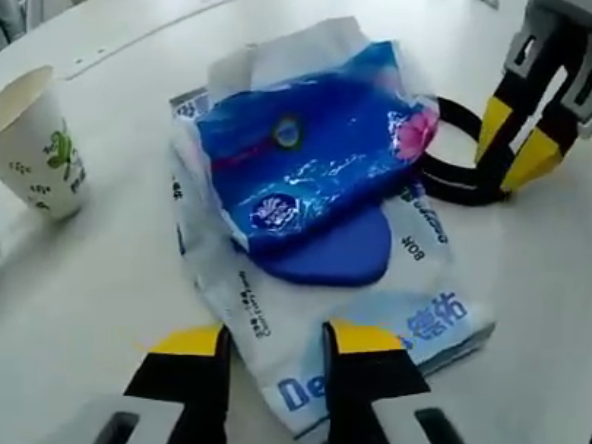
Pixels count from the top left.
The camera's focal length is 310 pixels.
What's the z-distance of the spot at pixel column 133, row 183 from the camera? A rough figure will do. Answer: 176 mm
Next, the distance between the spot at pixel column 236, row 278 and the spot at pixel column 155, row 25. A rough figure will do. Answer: 400 mm
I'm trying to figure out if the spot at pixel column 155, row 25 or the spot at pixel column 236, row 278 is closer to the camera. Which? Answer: the spot at pixel column 236, row 278
